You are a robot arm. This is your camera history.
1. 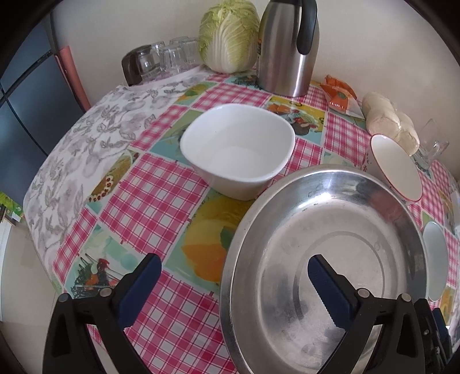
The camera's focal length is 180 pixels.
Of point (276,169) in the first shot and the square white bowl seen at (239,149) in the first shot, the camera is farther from the square white bowl seen at (239,149) in the first shot.
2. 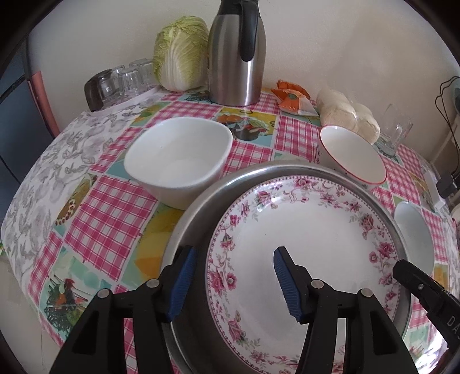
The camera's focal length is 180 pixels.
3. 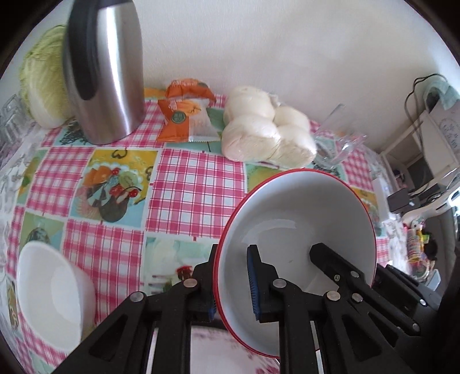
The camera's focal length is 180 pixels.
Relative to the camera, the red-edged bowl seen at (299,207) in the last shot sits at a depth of 0.133 m.
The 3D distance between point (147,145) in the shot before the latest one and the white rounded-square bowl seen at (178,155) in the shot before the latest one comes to 0.052 m.
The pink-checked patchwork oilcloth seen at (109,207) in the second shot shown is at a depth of 0.194 m.
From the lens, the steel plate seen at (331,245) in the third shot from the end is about 0.151 m away.
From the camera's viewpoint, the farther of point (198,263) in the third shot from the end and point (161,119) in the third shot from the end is point (161,119) in the third shot from the end.
